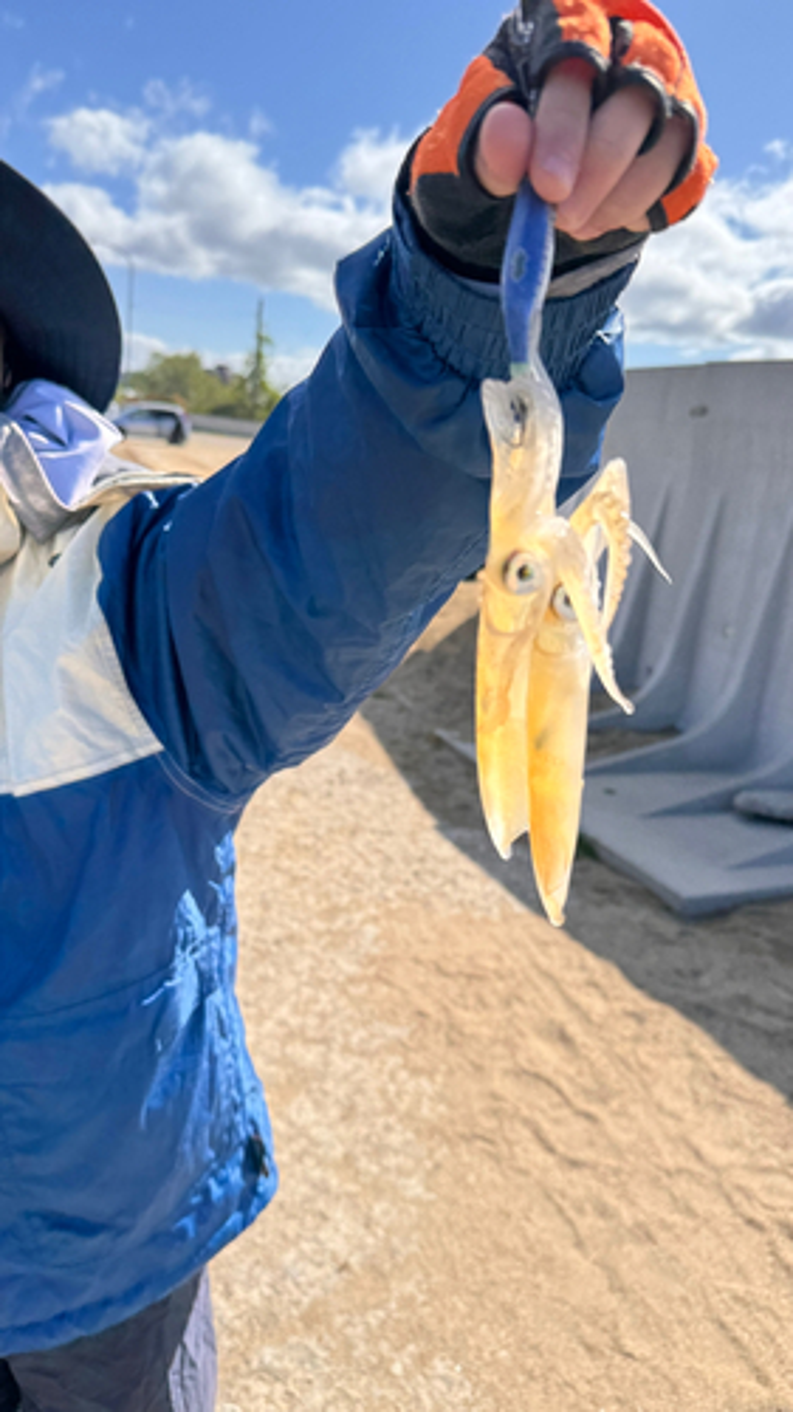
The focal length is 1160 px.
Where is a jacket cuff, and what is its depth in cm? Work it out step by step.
Position in the image: (481, 312)
Opposite edges: (393, 286), (591, 340)
Size in pixels = sqrt((591 - 393)^2 + (340 - 286)^2) = 205 px
Actual size: about 9.2 cm
Distance from the camera = focal length * actual size / size in pixels = 1160 * 9.2 / 205 = 52.1 cm
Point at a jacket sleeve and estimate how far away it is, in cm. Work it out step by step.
Position in the image: (337, 521)
Opposite edges: (156, 735), (625, 272)
Size in pixels = sqrt((625 - 156)^2 + (735 - 272)^2) = 659 px
Actual size: about 34.0 cm
Distance from the camera = focal length * actual size / size in pixels = 1160 * 34.0 / 659 = 59.8 cm
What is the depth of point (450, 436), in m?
0.539
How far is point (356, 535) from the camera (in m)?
0.585
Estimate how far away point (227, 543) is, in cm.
61.0
